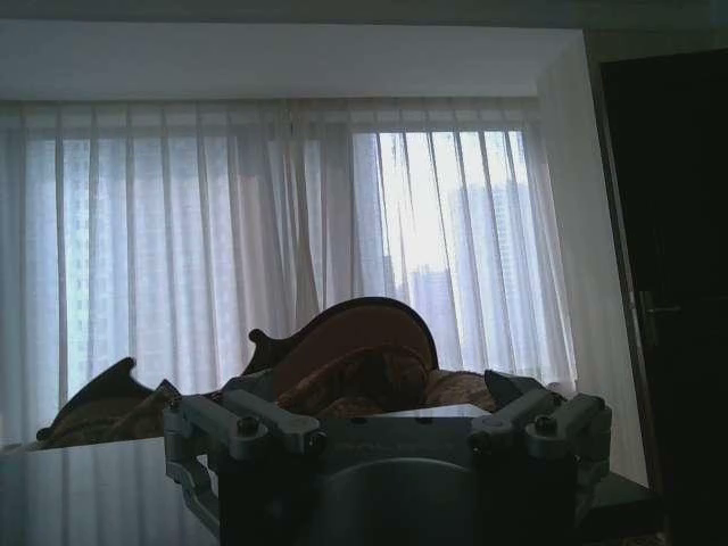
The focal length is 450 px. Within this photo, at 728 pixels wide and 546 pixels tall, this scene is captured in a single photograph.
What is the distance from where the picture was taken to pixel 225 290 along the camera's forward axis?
2.535 meters

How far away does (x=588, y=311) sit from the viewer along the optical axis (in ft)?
7.058

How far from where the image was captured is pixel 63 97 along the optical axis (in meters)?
2.342

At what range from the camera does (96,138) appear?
2.519m

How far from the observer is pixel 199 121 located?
2619 mm

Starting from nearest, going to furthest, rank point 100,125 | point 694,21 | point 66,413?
point 66,413 → point 694,21 → point 100,125

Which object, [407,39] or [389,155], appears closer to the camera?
[407,39]

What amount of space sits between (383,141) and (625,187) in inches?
56.63

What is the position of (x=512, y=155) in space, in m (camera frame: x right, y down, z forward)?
(0.998, -0.796, 2.920)

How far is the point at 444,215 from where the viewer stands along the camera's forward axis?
279.2cm

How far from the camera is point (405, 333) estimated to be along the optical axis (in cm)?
198.7

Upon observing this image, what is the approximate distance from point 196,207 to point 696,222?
245.2 cm

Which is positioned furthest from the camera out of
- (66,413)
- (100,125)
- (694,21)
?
(100,125)

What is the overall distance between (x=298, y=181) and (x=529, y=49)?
1.409m

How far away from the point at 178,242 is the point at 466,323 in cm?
176.6

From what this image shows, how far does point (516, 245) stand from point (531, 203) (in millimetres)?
309

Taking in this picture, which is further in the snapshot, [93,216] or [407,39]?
[93,216]

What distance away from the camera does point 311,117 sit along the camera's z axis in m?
2.753

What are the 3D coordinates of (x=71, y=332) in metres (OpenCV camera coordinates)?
(-1.568, 0.306, 2.384)

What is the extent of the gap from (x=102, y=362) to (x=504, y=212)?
2524mm

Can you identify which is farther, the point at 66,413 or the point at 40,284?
the point at 40,284

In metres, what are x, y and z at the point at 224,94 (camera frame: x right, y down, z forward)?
(-0.752, -1.002, 2.445)

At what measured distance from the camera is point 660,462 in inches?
68.60
